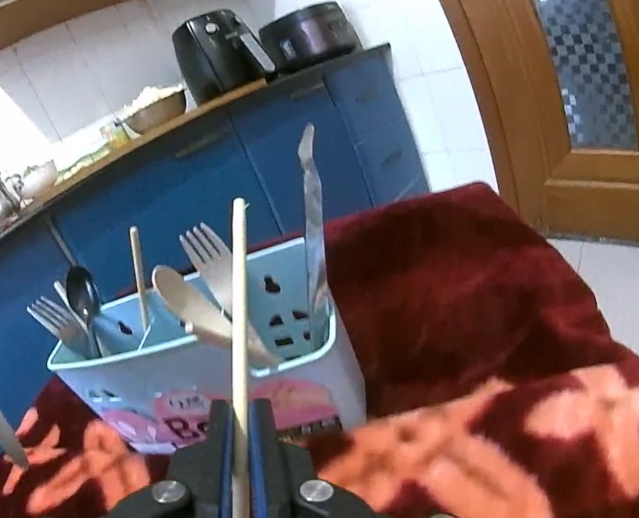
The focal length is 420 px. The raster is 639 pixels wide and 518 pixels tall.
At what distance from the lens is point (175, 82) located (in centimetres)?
132.6

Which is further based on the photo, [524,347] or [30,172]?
[30,172]

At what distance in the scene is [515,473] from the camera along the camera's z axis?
171 mm

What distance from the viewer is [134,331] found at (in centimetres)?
28.0

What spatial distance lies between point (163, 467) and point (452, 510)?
0.653 ft

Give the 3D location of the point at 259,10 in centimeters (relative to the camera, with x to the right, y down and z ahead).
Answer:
(-20.1, -107.0, 153.2)

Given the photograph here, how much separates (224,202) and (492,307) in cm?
72.5

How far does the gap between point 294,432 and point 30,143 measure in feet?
3.911

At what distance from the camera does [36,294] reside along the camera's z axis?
1.994 ft

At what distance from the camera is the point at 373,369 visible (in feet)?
0.961

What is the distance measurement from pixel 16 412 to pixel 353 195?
104.7 centimetres

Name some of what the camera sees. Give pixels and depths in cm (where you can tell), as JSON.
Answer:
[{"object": "red blanket", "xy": [540, 311], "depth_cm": 26.3}, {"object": "wooden chopstick", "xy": [239, 311], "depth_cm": 14.1}, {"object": "light-blue utensil caddy", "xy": [303, 338]}]

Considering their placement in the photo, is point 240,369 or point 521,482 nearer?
point 240,369

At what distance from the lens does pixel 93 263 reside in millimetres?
688

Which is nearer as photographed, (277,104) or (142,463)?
(142,463)

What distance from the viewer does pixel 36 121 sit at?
0.979m

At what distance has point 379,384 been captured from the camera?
0.935ft

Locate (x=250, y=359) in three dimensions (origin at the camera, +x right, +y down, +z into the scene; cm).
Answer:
(-3.5, 5.2, 21.0)
